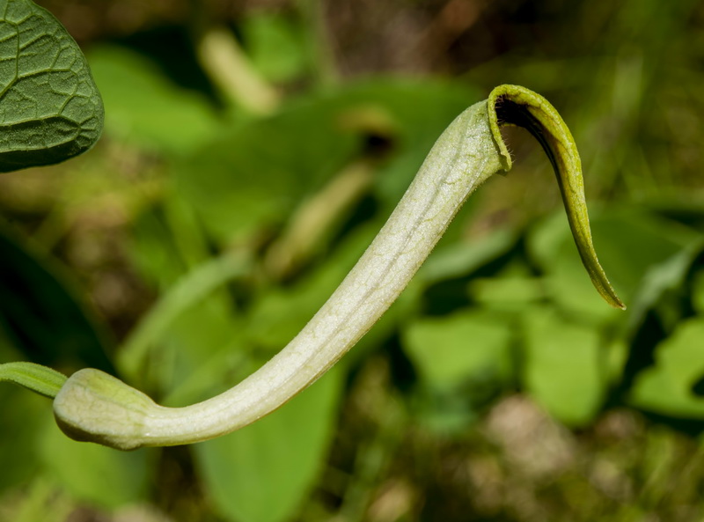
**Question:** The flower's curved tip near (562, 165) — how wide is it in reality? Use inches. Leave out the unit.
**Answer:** 0.2

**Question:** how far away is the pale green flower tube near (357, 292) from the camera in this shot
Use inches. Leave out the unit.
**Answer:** 3.2

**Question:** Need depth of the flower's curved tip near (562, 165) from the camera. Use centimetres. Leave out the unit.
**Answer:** 8.1

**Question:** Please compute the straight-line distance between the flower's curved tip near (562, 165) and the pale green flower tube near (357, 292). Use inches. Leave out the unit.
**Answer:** 0.6

